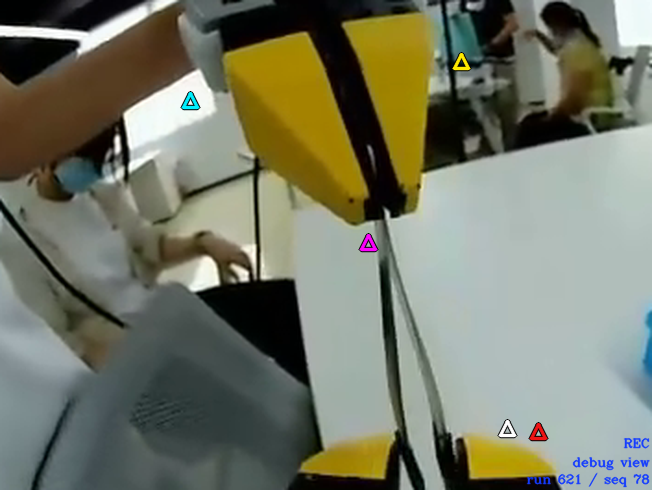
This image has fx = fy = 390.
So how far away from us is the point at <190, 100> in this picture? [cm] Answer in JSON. {"result_cm": 403.2}
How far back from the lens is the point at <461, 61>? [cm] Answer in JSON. {"result_cm": 163.7}
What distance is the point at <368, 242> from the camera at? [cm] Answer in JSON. {"result_cm": 56.9}
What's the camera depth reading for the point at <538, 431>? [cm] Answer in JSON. {"result_cm": 22.9}
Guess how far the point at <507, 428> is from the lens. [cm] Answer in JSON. {"result_cm": 24.4}
